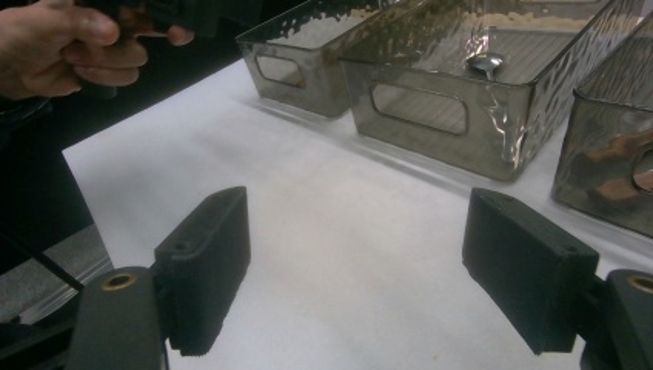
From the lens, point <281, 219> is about 26.6 cm away.
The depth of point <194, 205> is 30.6 cm.
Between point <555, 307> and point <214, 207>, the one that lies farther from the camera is point <214, 207>.
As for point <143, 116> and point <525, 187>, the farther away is point <143, 116>.
